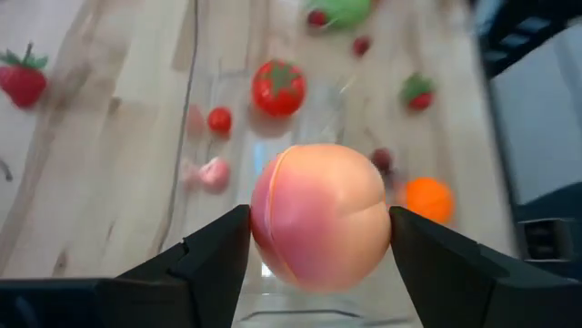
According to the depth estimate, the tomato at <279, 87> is 10.8 inches from the camera.
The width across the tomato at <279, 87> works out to 2.0 inches.
